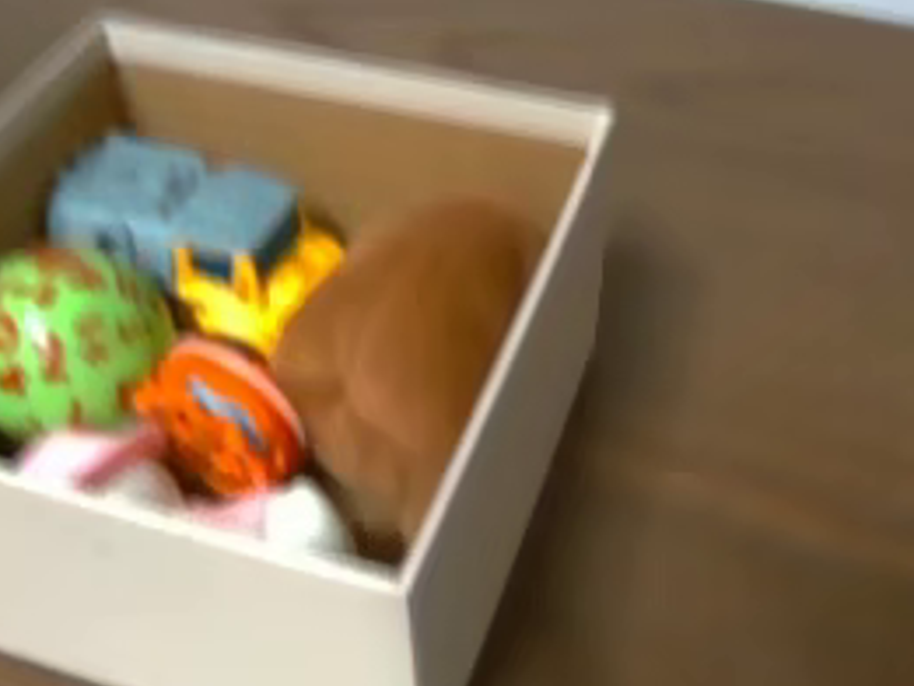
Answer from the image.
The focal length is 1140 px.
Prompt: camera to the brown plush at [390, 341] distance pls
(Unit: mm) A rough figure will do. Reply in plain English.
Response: Measured from the camera, the brown plush at [390, 341] is 321 millimeters away.

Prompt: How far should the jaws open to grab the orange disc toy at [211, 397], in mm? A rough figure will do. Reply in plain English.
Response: The physical width of the orange disc toy at [211, 397] comes out to 51 millimeters.

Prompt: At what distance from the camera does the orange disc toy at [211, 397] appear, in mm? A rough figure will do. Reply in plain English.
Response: The orange disc toy at [211, 397] has a depth from the camera of 330 millimeters.

